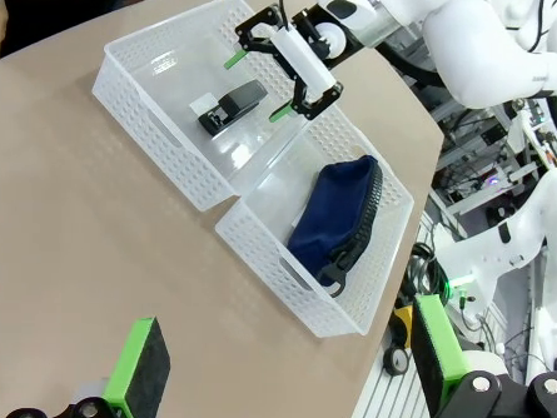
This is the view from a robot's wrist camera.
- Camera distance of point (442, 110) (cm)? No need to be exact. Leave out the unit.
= 245
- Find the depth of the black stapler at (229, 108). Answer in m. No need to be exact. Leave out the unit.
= 0.57
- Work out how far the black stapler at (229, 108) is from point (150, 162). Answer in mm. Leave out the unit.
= 136
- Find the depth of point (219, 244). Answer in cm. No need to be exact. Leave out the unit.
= 51
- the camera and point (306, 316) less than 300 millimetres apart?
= No
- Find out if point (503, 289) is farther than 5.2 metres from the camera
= No
